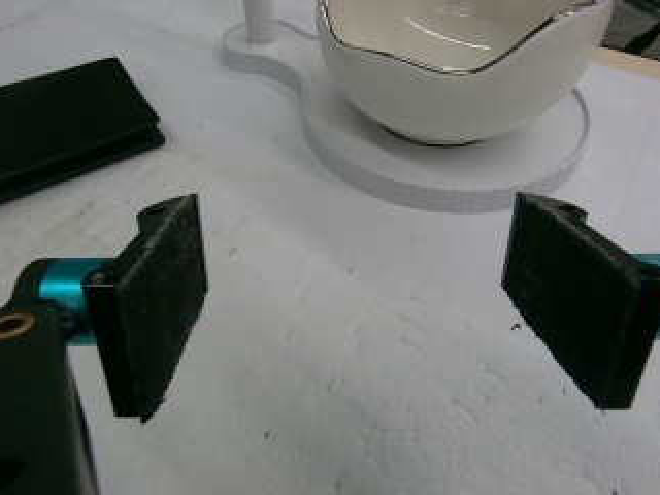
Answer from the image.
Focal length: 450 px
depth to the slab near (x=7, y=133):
248 mm
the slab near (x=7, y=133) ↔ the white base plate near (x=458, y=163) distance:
251 mm
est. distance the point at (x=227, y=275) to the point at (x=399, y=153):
109 mm
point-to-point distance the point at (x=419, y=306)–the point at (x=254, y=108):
174 mm
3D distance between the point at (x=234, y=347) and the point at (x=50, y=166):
151 mm
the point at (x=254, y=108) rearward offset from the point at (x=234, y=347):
110 mm
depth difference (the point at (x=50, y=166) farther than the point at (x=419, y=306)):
45 mm
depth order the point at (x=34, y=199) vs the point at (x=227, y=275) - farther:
the point at (x=34, y=199)
